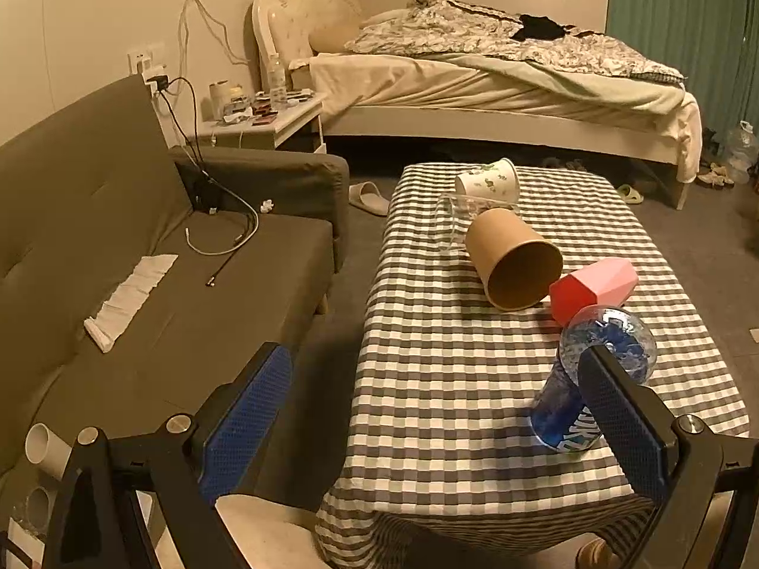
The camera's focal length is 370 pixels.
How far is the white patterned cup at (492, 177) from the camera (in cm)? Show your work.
True size ≈ 8.5 cm
Edge pixels: (461, 173), (518, 181)
Size in the image = √((518 − 461)² + (181 − 173)²) = 58 px
Depth = focal length × true size ÷ size in the image = 370 × 8.5 ÷ 58 = 54.2 cm
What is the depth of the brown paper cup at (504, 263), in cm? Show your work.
True size ≈ 8.1 cm
Edge pixels: (484, 289), (532, 229)
Size in the image = √((532 − 484)² + (289 − 229)²) = 77 px
Depth = focal length × true size ÷ size in the image = 370 × 8.1 ÷ 77 = 38.9 cm
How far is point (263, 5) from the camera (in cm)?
123.1
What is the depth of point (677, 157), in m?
1.486
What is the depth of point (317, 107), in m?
1.365
